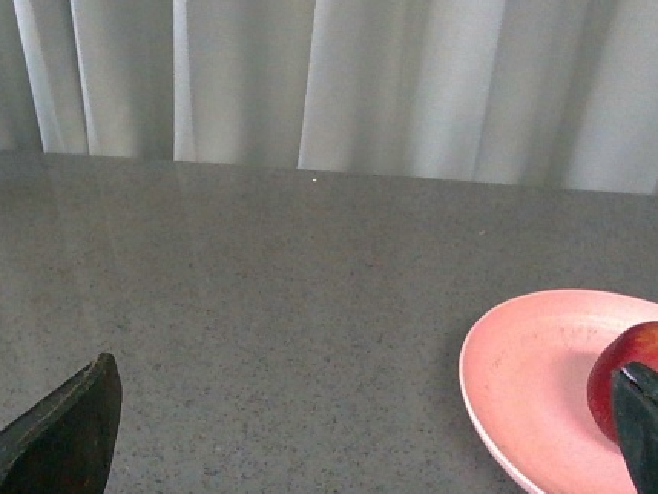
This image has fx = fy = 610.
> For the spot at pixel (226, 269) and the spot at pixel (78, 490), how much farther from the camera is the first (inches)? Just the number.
19
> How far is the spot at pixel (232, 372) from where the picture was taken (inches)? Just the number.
17
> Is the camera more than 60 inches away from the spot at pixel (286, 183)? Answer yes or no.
no
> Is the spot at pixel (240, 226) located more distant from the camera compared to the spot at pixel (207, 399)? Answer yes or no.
yes
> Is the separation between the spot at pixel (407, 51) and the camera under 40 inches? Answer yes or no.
yes
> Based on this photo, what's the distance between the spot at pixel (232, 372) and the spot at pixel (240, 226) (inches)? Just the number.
9
